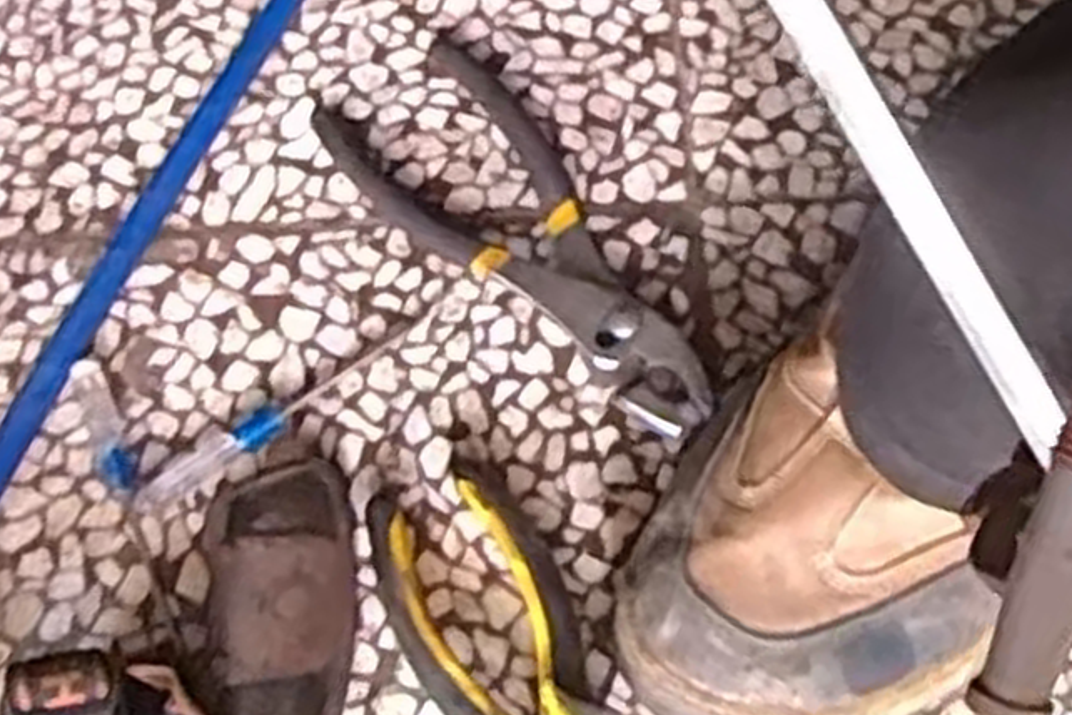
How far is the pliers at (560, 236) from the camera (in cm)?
48.2
